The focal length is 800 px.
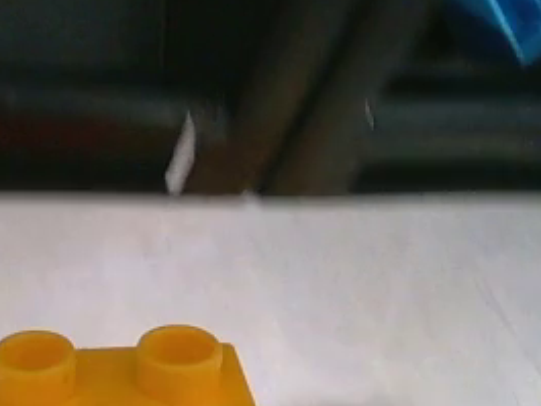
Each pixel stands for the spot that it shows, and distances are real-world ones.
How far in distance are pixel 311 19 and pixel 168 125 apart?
0.032 meters

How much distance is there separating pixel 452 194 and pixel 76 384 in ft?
0.343

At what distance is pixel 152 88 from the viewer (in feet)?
0.432

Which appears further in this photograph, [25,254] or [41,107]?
[25,254]

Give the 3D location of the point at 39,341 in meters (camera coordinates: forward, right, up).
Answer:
(0.084, -0.025, -0.015)

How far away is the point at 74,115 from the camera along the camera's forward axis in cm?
12.9

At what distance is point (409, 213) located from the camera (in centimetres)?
20.3

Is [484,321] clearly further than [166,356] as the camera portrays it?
Yes

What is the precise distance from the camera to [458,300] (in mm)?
211

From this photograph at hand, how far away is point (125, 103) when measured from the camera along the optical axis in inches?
5.12

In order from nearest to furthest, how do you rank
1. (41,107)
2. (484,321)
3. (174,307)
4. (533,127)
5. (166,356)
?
(166,356), (41,107), (533,127), (174,307), (484,321)

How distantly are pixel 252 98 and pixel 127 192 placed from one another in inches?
1.31

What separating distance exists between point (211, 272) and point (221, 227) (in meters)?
0.011

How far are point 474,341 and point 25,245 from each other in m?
0.116

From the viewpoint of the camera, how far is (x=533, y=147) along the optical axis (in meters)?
0.164

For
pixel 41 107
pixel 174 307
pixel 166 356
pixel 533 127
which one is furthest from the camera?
pixel 174 307

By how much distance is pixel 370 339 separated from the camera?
205 mm

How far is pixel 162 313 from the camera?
0.185m

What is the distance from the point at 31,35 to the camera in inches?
6.45

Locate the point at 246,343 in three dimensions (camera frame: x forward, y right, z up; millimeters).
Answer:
(194, -6, -34)

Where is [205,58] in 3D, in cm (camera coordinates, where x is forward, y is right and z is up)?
(14.8, -1.2, 2.6)

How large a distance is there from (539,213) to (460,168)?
0.059 m
